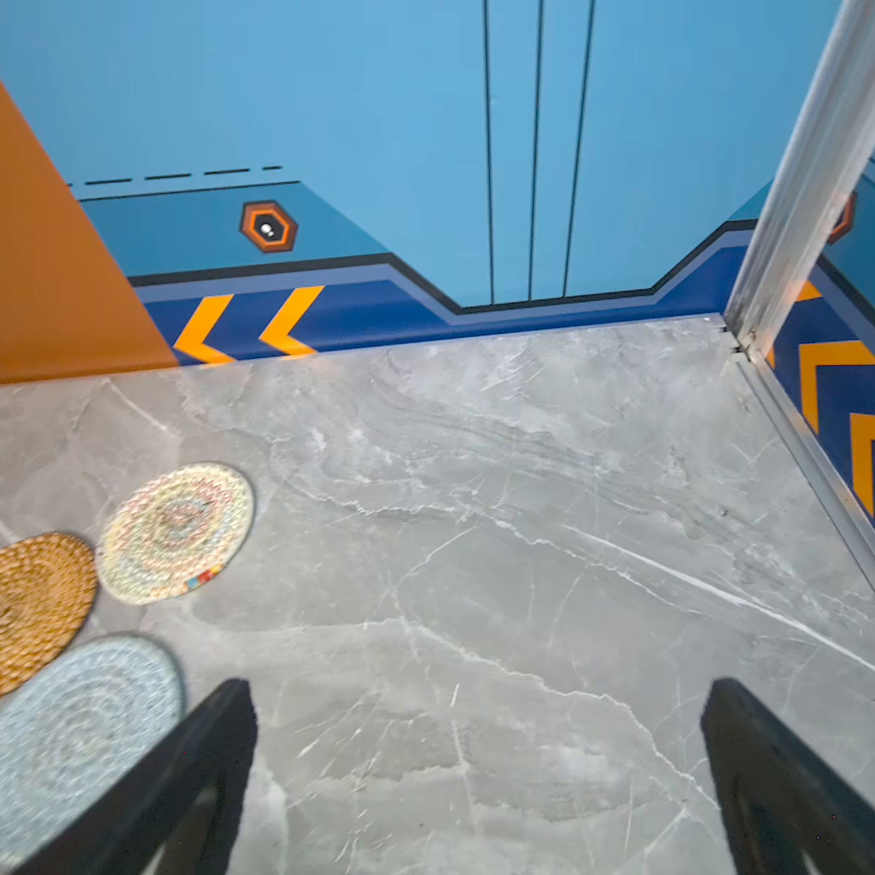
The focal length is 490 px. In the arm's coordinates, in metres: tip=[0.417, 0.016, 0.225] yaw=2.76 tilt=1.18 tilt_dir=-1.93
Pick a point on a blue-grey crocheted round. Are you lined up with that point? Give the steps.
Blue-grey crocheted round: pixel (67, 728)
Going straight down, the gripper lands at: (498, 814)
Offset right in the picture ≈ -0.247 m
Offset up in the picture ≈ 0.038 m
Picture right, in the arm's axes = (cos(yaw), sin(yaw)) = (cos(2.76), sin(2.76)) = (-0.928, 0.372)
Picture up, in the arm's axes = (-sin(yaw), cos(yaw)) = (-0.372, -0.928)
Move = offset right × picture right + offset up × picture up = -0.247 × (-0.928, 0.372) + 0.038 × (-0.372, -0.928) = (0.215, -0.127) m
New position = tip + move = (0.417, 0.016) + (0.215, -0.127) = (0.632, -0.111) m
Distance to move = √(0.215² + (-0.127)²) = 0.250 m
Lined up (within 0.02 m)? 0.250 ≥ 0.02, so no
